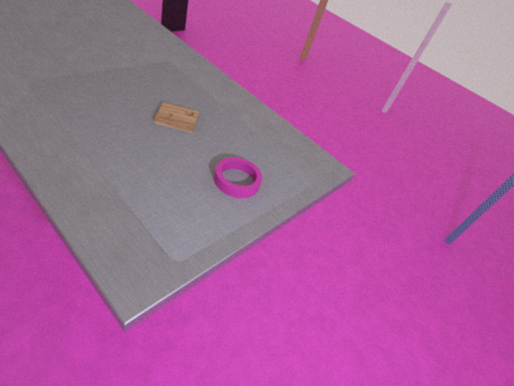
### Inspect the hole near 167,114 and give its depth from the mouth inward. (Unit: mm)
approx. 7 mm

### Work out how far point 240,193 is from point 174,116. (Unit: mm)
approx. 271 mm

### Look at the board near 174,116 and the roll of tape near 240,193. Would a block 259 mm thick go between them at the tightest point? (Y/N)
N

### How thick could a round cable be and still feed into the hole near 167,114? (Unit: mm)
approx. 24 mm

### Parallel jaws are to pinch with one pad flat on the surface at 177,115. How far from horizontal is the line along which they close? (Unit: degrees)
approx. 90 degrees

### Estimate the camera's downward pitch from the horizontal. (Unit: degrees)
approx. 43 degrees

